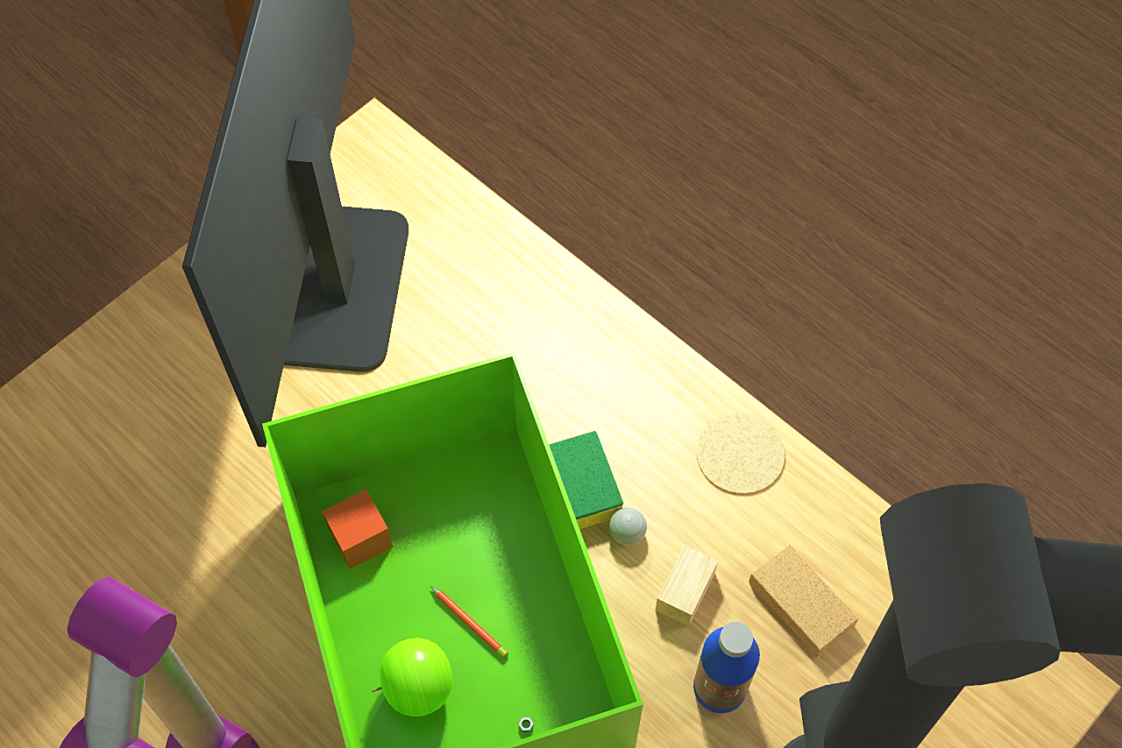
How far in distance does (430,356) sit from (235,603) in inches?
13.86

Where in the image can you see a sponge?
[587,478]

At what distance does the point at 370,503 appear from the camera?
1500mm

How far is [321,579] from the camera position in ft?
4.965

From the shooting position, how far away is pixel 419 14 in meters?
2.822

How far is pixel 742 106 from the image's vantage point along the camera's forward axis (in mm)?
2713

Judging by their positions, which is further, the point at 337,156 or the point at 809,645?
the point at 337,156

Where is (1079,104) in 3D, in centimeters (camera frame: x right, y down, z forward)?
(97.6, -50.8, 271.6)

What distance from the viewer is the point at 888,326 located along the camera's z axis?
2.482 m

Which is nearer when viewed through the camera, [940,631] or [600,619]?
[940,631]

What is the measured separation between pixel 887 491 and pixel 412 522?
3.433 feet

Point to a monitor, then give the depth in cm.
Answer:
(288, 214), 146.4 cm

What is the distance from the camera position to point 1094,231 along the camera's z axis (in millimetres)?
2577

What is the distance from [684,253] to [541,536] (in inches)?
43.87

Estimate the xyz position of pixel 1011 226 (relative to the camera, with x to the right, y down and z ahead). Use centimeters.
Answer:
(80.8, -26.5, 258.2)

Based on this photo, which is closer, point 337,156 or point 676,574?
point 676,574

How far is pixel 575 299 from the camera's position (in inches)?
66.26

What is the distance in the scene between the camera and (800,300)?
98.69 inches

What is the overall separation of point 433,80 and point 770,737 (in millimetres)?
1661
